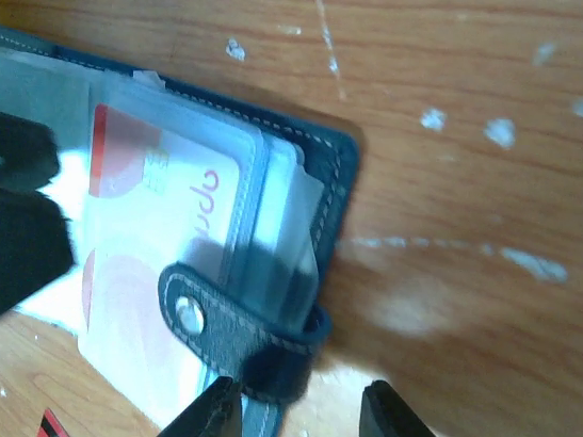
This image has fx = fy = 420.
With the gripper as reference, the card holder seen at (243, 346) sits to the left.
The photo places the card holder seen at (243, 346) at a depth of 4 in.
